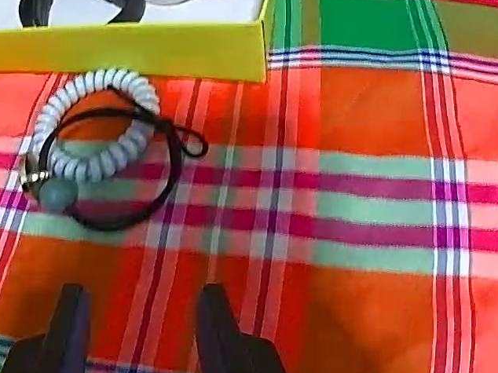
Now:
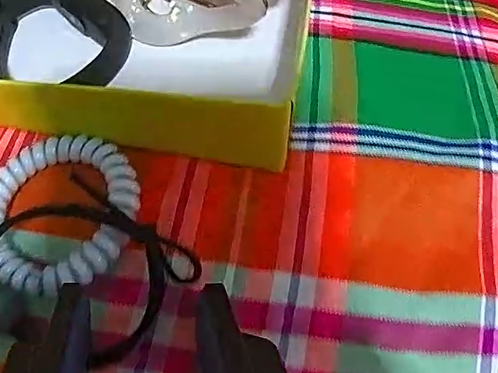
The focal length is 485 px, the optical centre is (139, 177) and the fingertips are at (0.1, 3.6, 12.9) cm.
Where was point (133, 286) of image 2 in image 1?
[157, 167]
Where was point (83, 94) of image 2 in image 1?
[111, 33]
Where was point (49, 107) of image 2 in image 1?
[86, 50]
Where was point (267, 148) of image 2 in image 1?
[251, 61]
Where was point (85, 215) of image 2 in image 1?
[120, 114]
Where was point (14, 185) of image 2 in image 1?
[62, 109]
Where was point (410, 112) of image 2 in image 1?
[363, 35]
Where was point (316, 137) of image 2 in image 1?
[289, 57]
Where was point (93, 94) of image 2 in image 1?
[119, 33]
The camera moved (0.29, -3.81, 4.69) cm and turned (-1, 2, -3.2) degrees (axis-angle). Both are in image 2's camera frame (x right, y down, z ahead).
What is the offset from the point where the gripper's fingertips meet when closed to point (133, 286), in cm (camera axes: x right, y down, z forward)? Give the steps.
Same point in image 1: (157, 167)
Lens distortion: small
With the camera's turn undone = (157, 167) rotated by (1, -2, 3.2) degrees = (141, 159)
Parallax in y = 159 − 286 = -127 px
Pixels from centre = 159 − 177 = -18 px
Depth = (focal length × move down − pixels from centre × move ahead) ÷ parallax = (485 × (-3.81) − (-18) × 4.69) ÷ (-127) = (-1847.85 − (-84.42)) ÷ (-127) = -1763.43 ÷ (-127) = 13.9 cm
Right of the camera = (x − centre x) × depth ÷ focal length = (133 − 139) × 13.9 ÷ 485 = -0.2 cm
Down from the camera = (y − centre y) × depth ÷ focal length = (286 − 177) × 13.9 ÷ 485 = 3.1 cm
From the fingertips = (right, down, depth) − fingertips = (-0.2, 3.1, 13.9) − (0.1, 3.6, 12.9) = (-0.3, -0.5, 1.0) cm
If I closed now, would that point be between the fingertips? maybe
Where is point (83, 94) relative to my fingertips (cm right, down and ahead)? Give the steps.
Same point in image 1: (111, 33)
Lens distortion: too large to triangulate
Estimated depth ≈ 13.8 cm
Right of the camera = (x − centre x) × depth ÷ focal length = (83 − 139) × 13.8 ÷ 485 = -1.6 cm
Down from the camera = (y − centre y) × depth ÷ focal length = (94 − 177) × 13.8 ÷ 485 = -2.4 cm
From the fingertips = (right, down, depth) − fingertips = (-1.6, -2.4, 13.8) − (0.1, 3.6, 12.9) = (-1.7, -6.0, 0.9) cm
If I closed now, would that point be between the fingertips? no
